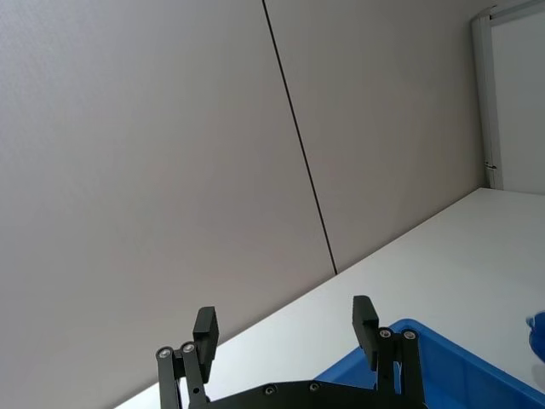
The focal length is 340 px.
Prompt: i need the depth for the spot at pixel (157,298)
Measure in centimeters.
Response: 47.2 centimeters

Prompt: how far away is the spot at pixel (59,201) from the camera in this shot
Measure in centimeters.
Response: 39.9 centimeters

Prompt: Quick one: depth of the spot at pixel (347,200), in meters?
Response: 0.600 meters

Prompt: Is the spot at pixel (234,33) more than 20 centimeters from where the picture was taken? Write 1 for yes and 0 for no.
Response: 1

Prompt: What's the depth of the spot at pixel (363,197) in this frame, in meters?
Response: 0.616 meters

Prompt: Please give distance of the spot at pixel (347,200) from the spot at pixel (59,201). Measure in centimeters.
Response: 43.8 centimeters

